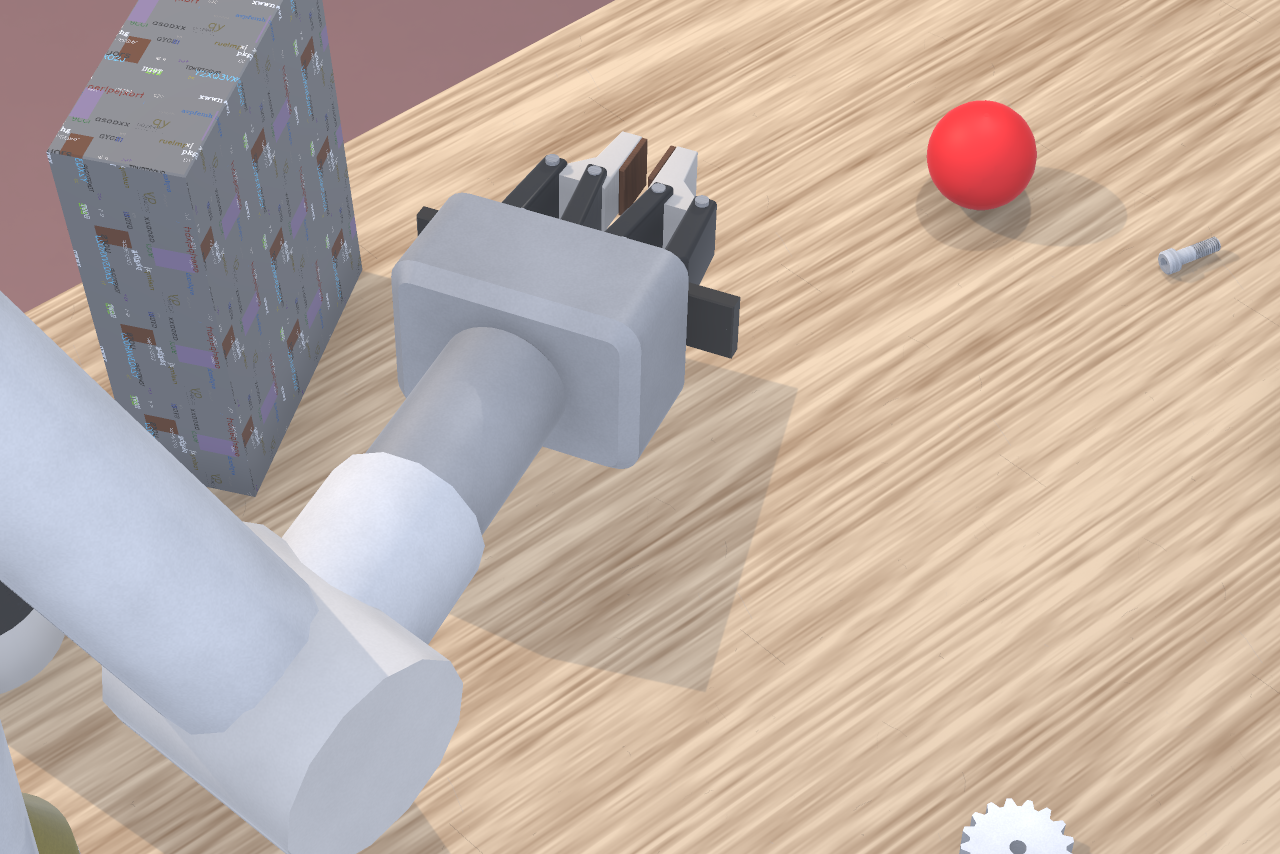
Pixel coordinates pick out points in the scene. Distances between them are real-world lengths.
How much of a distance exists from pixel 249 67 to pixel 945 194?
15.48 inches

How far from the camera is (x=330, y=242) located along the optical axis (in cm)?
122.5

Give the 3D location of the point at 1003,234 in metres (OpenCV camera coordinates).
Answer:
(0.189, -0.100, 1.294)

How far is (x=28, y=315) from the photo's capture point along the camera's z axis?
4.161 ft

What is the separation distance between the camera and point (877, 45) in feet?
4.557

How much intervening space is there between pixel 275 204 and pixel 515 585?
0.207 meters

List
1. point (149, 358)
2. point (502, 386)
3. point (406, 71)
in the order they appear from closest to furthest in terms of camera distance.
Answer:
point (502, 386) < point (149, 358) < point (406, 71)

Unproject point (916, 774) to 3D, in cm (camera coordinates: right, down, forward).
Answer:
(12.1, 15.2, 108.5)

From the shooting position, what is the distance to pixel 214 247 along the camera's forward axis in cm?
107.3

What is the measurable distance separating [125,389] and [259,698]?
559 mm

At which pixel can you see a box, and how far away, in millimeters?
(212, 222), 1065 millimeters

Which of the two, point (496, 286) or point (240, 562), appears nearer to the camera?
point (240, 562)

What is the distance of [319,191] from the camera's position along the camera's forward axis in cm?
119.4

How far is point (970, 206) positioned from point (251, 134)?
39.4 centimetres

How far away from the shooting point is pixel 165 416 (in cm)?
115.8

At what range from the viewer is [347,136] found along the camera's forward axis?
2526mm

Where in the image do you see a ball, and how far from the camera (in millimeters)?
[981,155], 1263 millimeters

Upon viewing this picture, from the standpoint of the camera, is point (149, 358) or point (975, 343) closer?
point (149, 358)

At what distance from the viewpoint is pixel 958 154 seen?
4.157ft
